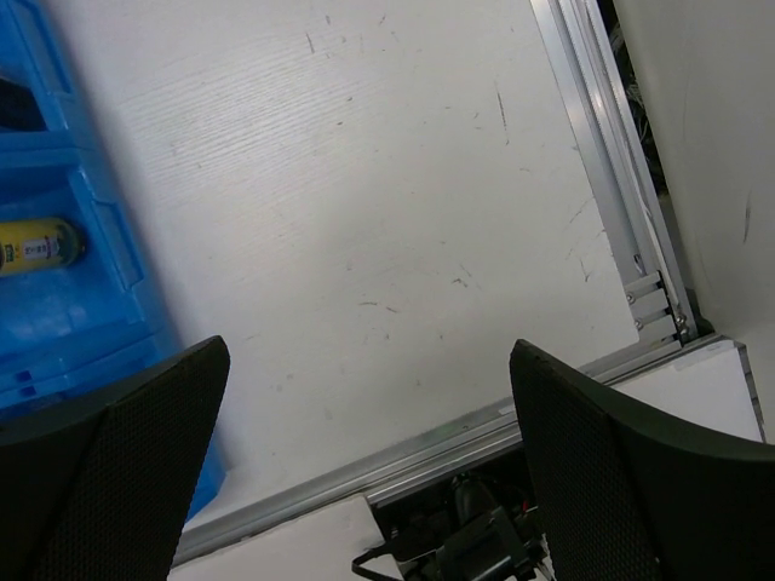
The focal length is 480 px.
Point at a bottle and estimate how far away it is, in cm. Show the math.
Location: (33, 245)
Edge pixels: (37, 219), (42, 269)
Span in pixels = √((42 - 37)² + (269 - 219)²) = 50 px
True span ≈ 3.9 cm
Depth = focal length · true span / span in pixels = 480 · 3.9 / 50 = 37.4 cm
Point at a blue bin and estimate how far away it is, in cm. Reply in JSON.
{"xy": [85, 326], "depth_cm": 42.5}
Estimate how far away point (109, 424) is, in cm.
8.7
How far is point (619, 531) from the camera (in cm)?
8.0
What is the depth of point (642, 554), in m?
0.07
